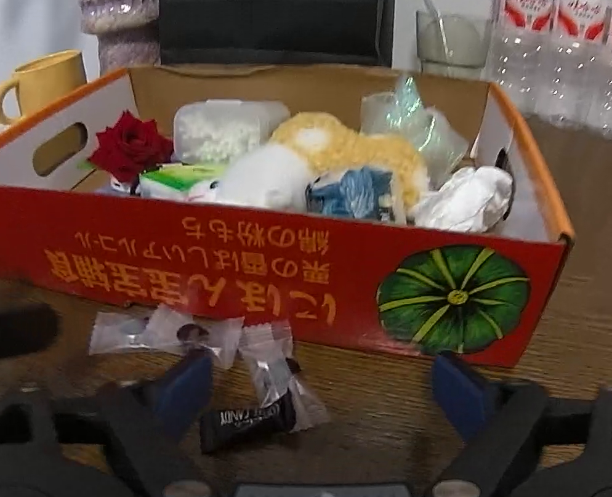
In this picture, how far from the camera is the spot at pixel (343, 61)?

0.429 metres.

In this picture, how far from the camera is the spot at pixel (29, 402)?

0.075 metres.

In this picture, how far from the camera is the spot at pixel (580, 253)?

0.258 metres.

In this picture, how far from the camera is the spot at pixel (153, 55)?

0.529 metres.

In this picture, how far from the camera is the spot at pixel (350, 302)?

0.181 metres.

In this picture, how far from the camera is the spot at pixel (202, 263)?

0.187 metres.

